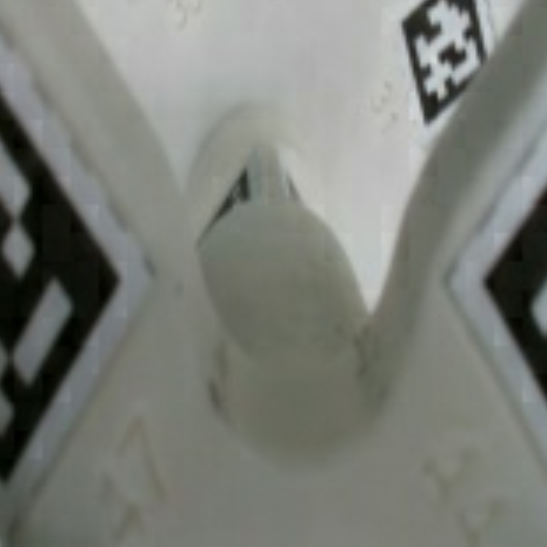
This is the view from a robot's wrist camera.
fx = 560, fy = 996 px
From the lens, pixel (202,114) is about 169 millimeters away.
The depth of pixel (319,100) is 173 millimeters.
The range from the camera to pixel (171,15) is 161 millimeters.
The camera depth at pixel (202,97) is 168 millimeters.
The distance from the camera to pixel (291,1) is 165 millimeters.
